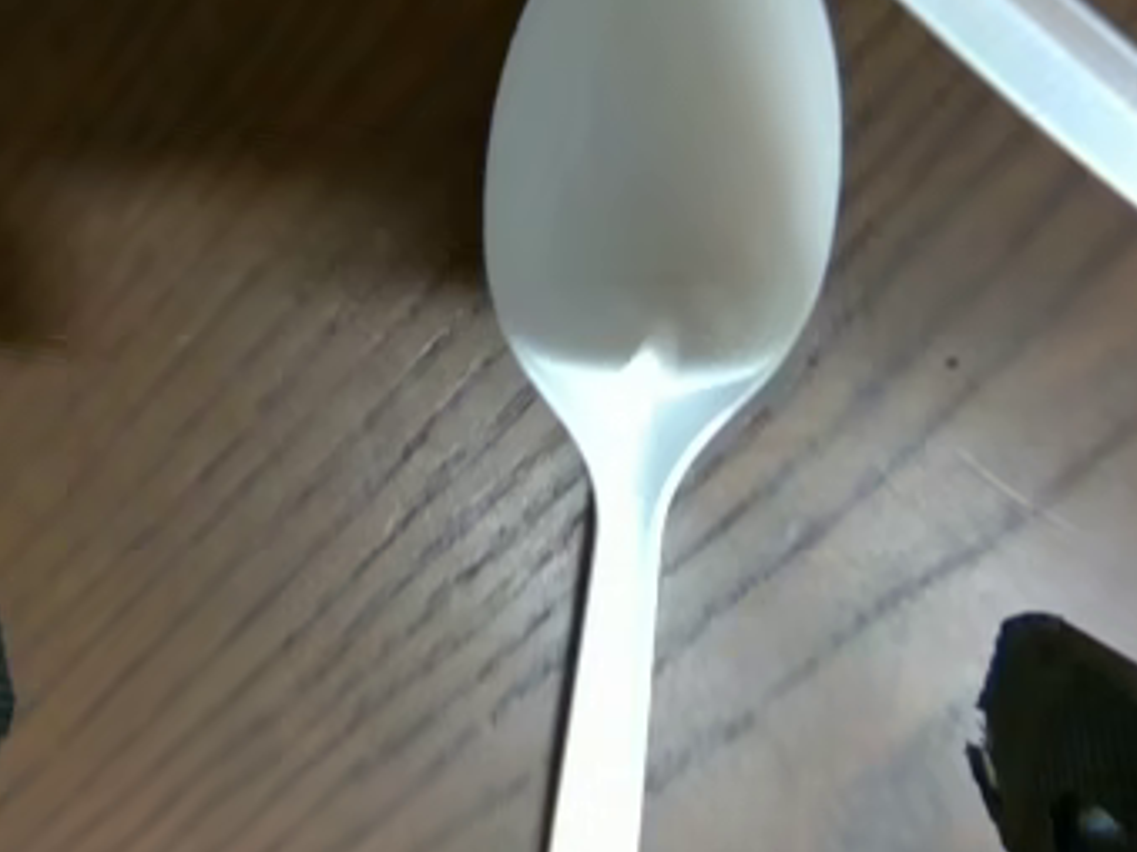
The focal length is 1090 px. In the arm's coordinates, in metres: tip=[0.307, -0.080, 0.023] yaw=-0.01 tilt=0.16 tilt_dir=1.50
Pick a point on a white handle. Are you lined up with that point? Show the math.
White handle: at (612, 682)
Spot straight below the gripper: (484, 501)
Error right in the picture ≈ 0.016 m
Error up in the picture ≈ -0.025 m
Picture right, in the arm's axes = (cos(yaw), sin(yaw)) = (cos(-0.01), sin(-0.01)) = (1.000, -0.010)
Picture up, in the arm's axes = (-sin(yaw), cos(yaw)) = (0.010, 1.000)
Move = error right * picture right + error up * picture up = 0.016 * (1.000, -0.010) + (-0.025) * (0.010, 1.000) = (0.016, -0.025) m
Target = tip + move = (0.307, -0.080) + (0.016, -0.025) = (0.323, -0.105) m
Length of the move = sqrt(0.016^2 + (-0.025)^2) = 0.030 m
Lined up (within 0.02 m)? 0.030 >= 0.02, so no
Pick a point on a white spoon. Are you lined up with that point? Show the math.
White spoon: at (665, 132)
Spot straight below the gripper: (484, 501)
Error right in the picture ≈ 0.019 m
Error up in the picture ≈ 0.045 m
Picture right, in the arm's axes = (cos(yaw), sin(yaw)) = (cos(-0.01), sin(-0.01)) = (1.000, -0.010)
Picture up, in the arm's axes = (-sin(yaw), cos(yaw)) = (0.010, 1.000)
Move = error right * picture right + error up * picture up = 0.019 * (1.000, -0.010) + 0.045 * (0.010, 1.000) = (0.019, 0.045) m
Target = tip + move = (0.307, -0.080) + (0.019, 0.045) = (0.326, -0.035) m
Length of the move = sqrt(0.019^2 + 0.045^2) = 0.049 m
Lined up (within 0.02 m)? 0.049 >= 0.02, so no
